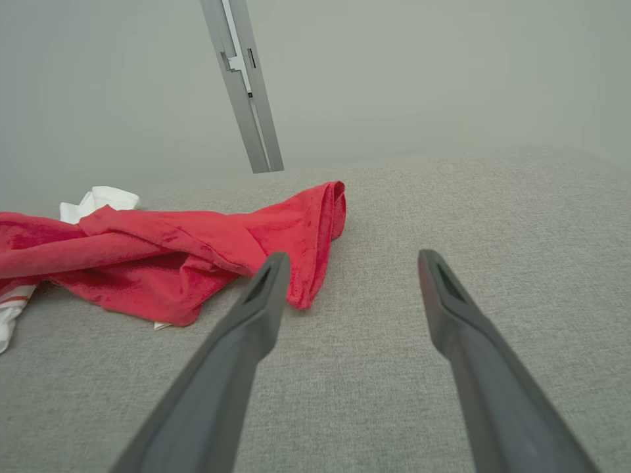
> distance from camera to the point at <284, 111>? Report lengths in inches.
27.6 in or so.
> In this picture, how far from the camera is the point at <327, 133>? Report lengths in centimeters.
Its depth is about 71.8 cm.
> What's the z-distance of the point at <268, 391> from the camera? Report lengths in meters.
The point at <268, 391> sits about 0.192 m away.
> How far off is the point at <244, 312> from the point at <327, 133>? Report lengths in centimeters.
Around 68.4 cm, point to point.
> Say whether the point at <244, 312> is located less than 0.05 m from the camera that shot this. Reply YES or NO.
NO
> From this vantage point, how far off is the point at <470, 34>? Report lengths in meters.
Around 0.583 m.
